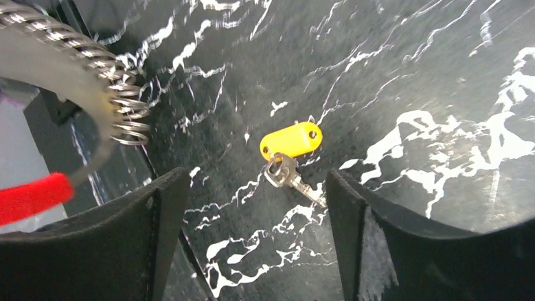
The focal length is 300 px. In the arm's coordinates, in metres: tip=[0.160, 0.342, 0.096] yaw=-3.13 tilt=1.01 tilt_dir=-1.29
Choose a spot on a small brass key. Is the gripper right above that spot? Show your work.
Small brass key: at (282, 175)
Going straight down, the gripper lands at: (301, 170)
Gap right in the picture: about -0.016 m
Gap up in the picture: about -0.004 m
Picture right, in the arm's axes = (cos(yaw), sin(yaw)) = (cos(-3.13), sin(-3.13)) = (-1.000, -0.012)
Picture up, in the arm's axes = (-sin(yaw), cos(yaw)) = (0.012, -1.000)
Move = gap right * picture right + gap up * picture up = -0.016 * (-1.000, -0.012) + (-0.004) * (0.012, -1.000) = (0.016, 0.004) m
New position = tip + move = (0.160, 0.342) + (0.016, 0.004) = (0.176, 0.346) m
Distance to move = sqrt(0.016^2 + 0.004^2) = 0.016 m
Lined up (within 0.02 m)? 0.016 < 0.02, so yes
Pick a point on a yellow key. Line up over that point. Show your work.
Yellow key: at (294, 141)
Going straight down, the gripper lands at: (301, 170)
Gap right in the picture: about -0.003 m
Gap up in the picture: about 0.021 m
Picture right, in the arm's axes = (cos(yaw), sin(yaw)) = (cos(-3.13), sin(-3.13)) = (-1.000, -0.012)
Picture up, in the arm's axes = (-sin(yaw), cos(yaw)) = (0.012, -1.000)
Move = gap right * picture right + gap up * picture up = -0.003 * (-1.000, -0.012) + 0.021 * (0.012, -1.000) = (0.003, -0.021) m
New position = tip + move = (0.160, 0.342) + (0.003, -0.021) = (0.163, 0.321) m
Distance to move = sqrt(0.003^2 + (-0.021)^2) = 0.021 m
Lined up to begin with (within 0.02 m)? 0.021 >= 0.02, so no
